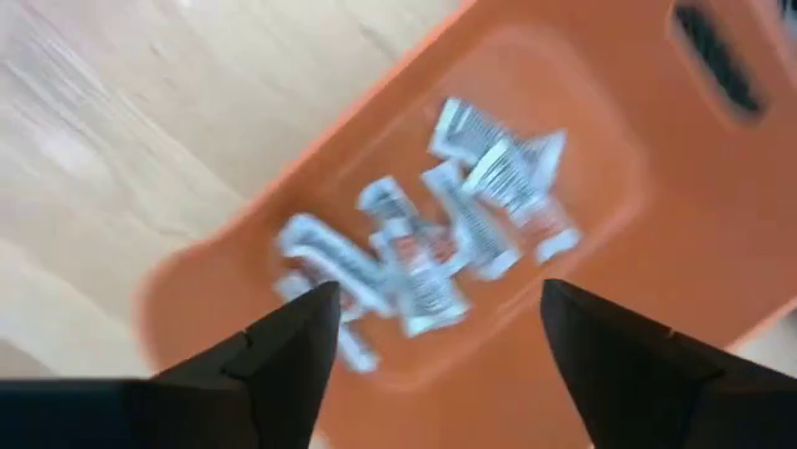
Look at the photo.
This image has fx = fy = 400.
> Do you know how far the fingertips are from the small white packet at column 432, row 306? Use a full sentence.
The Euclidean distance from the gripper fingertips to the small white packet at column 432, row 306 is 9.5 cm.
